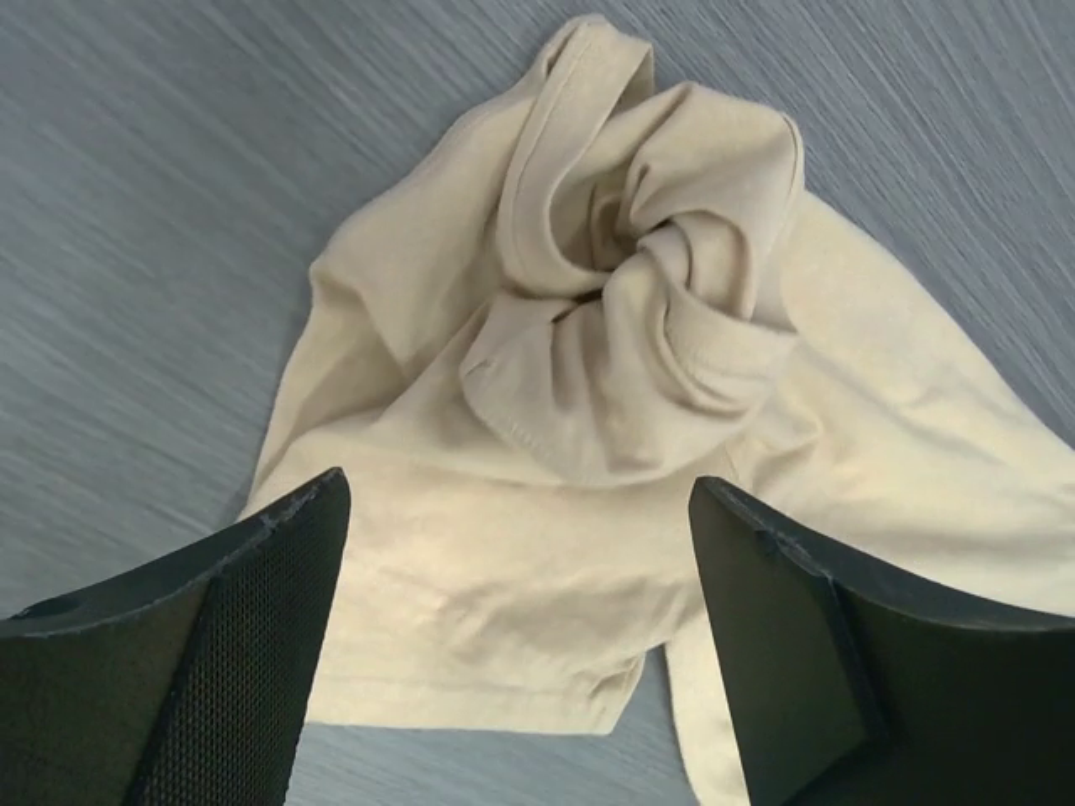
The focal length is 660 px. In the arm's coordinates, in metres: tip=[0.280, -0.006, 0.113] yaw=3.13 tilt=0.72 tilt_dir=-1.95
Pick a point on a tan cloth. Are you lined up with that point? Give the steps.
Tan cloth: at (550, 336)
Spot straight below the gripper: (461, 419)
Error right in the image ≈ 0.027 m
Error up in the image ≈ 0.027 m
Image right, in the arm's axes = (cos(yaw), sin(yaw)) = (cos(3.13), sin(3.13)) = (-1.000, 0.012)
Image up, in the arm's axes = (-sin(yaw), cos(yaw)) = (-0.012, -1.000)
Move = error right × image right + error up × image up = 0.027 × (-1.000, 0.012) + 0.027 × (-0.012, -1.000) = (-0.027, -0.027) m
New position = tip + move = (0.280, -0.006) + (-0.027, -0.027) = (0.253, -0.033) m
Length of the move = √((-0.027)² + (-0.027)²) = 0.038 m
Lined up (within 0.02 m)? 0.038 ≥ 0.02, so no
